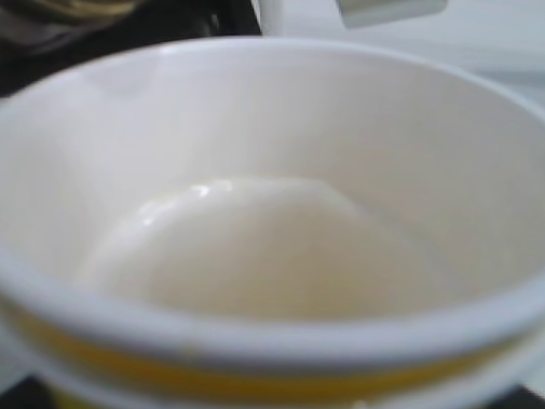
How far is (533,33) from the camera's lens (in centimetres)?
36.8

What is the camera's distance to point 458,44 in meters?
0.37

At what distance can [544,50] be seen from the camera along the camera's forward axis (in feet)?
1.14

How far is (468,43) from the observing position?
0.37 meters

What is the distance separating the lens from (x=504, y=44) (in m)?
0.36

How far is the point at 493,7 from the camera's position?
1.359ft

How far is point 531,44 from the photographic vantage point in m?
0.35

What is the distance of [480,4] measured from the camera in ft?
1.38

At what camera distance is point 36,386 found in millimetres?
80
